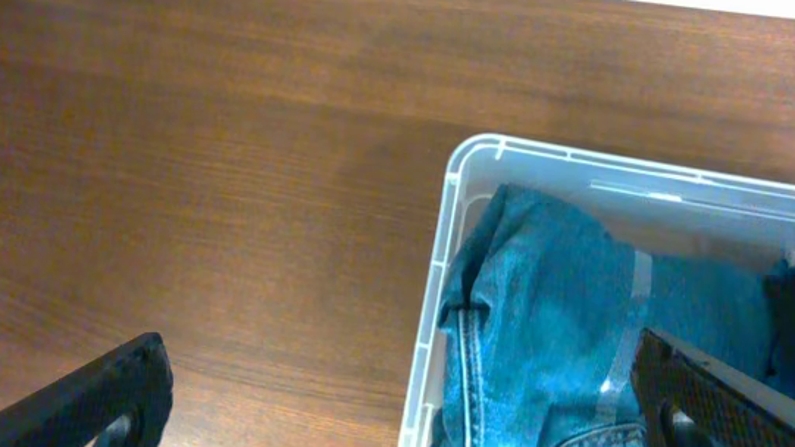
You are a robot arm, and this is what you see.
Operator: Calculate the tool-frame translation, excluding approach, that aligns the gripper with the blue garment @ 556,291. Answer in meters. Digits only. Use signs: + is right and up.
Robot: [+0.103, -0.133]
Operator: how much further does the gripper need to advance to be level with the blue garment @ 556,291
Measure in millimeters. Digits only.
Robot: 189
